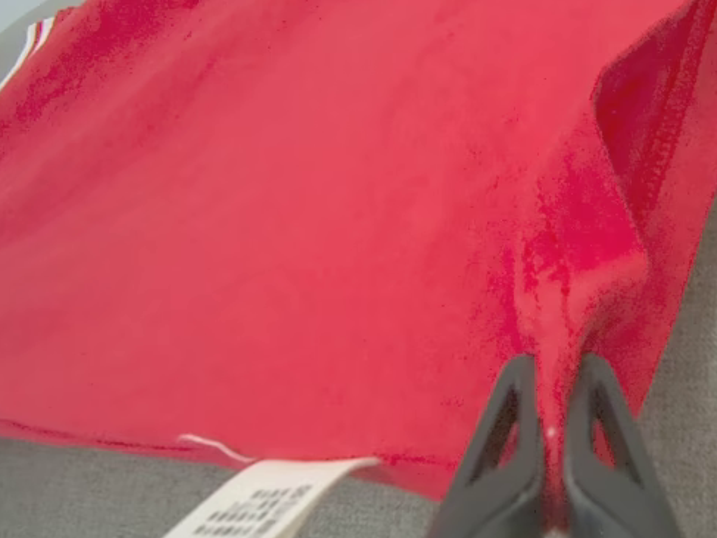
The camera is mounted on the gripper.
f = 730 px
The distance between the lens and the spot at [502, 43] is 197 mm.
From the lens, the spot at [436, 385] is about 156 mm away.
The depth of the spot at [121, 382] is 220 mm.
The depth at the spot at [435, 320] is 166 mm.
The distance between the lens and the spot at [171, 463] is 214 mm.
Of the spot at [296, 342] and the spot at [136, 297], the more distant from the viewpoint is the spot at [136, 297].
The 3D distance between the spot at [502, 43] and the spot at [296, 342] comes to 96 mm.
